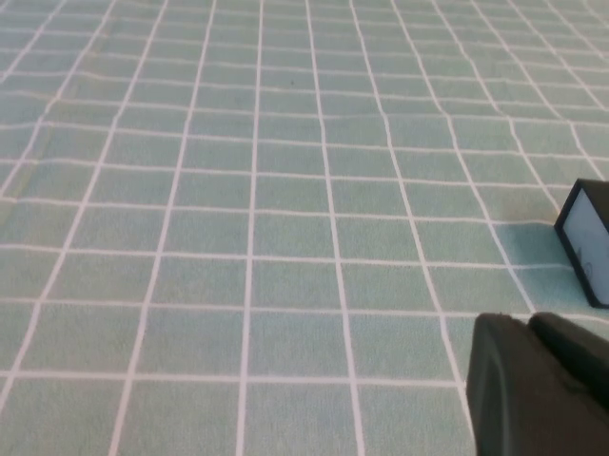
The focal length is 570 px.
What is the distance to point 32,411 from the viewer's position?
0.233 m

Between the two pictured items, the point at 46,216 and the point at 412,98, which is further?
the point at 412,98

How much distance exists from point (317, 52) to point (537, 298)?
31.9 centimetres

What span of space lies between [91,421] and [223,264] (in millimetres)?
104

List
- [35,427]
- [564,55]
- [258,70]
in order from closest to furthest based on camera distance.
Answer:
[35,427], [258,70], [564,55]

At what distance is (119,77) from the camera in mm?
459

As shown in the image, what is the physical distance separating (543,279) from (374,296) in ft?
0.316

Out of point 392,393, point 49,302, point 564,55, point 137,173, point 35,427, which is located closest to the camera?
point 35,427

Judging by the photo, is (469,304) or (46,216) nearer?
(469,304)

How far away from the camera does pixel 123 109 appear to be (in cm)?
42.2

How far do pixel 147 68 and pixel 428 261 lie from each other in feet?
0.963

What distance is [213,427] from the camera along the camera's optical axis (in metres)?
0.234

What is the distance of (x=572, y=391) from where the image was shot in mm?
82

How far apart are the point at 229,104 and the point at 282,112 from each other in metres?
0.041

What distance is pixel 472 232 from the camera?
0.343 metres

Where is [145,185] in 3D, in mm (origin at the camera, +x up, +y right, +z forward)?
(31, -96, 353)

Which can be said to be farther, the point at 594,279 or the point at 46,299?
the point at 594,279

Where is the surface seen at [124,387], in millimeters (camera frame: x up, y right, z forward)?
(-64, -75, 245)

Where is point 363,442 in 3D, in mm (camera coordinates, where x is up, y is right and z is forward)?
(-83, 25, 234)

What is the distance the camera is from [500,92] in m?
0.489

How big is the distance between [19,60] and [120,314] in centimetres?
30.2

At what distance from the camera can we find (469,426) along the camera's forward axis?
24.3 cm

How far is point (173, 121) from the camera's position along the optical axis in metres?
0.415
